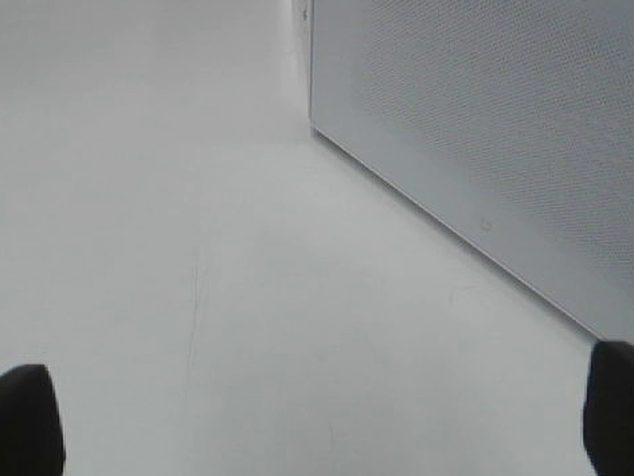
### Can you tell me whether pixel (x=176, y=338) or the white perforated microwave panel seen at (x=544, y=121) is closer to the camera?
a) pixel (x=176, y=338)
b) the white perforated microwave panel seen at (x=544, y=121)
b

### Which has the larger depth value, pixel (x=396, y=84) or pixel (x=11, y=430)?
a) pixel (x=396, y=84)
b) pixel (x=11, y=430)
a

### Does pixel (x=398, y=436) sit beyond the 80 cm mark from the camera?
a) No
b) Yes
a

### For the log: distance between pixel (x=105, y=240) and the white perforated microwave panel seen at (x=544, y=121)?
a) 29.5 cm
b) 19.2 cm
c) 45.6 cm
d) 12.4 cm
a

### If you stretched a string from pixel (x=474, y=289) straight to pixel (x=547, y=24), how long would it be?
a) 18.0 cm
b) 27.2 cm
a

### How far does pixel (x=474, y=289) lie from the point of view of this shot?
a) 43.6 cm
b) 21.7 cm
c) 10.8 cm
a

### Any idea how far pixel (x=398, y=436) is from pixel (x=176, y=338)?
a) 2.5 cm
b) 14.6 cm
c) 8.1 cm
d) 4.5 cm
b

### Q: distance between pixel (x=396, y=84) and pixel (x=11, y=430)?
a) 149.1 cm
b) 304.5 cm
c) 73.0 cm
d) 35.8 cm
d

